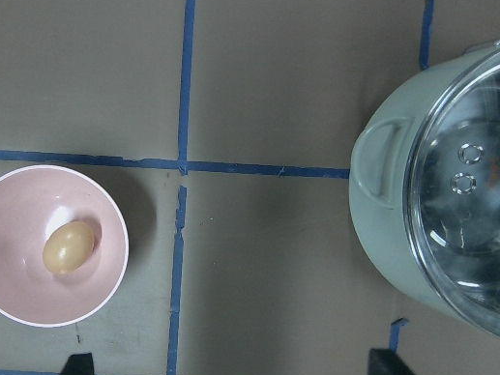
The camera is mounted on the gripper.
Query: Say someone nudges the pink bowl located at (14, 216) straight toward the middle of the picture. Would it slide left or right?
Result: Right.
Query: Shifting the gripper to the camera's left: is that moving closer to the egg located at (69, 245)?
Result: Yes.
